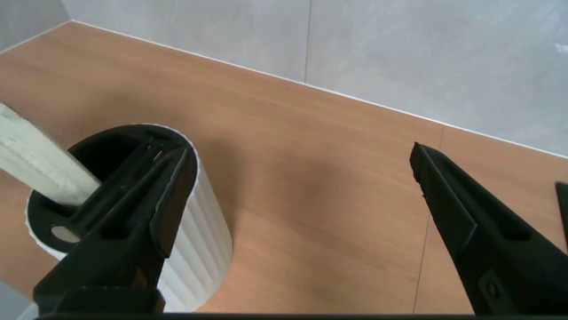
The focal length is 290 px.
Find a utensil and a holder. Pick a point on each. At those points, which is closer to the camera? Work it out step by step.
Utensil: pixel (35, 160), depth: about 21.6 cm
Holder: pixel (199, 239), depth: about 30.7 cm
Comparison: 21.6 < 30.7
Closer to the camera: utensil
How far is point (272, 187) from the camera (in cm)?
52.1
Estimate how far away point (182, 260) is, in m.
0.296
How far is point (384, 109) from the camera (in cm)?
61.1
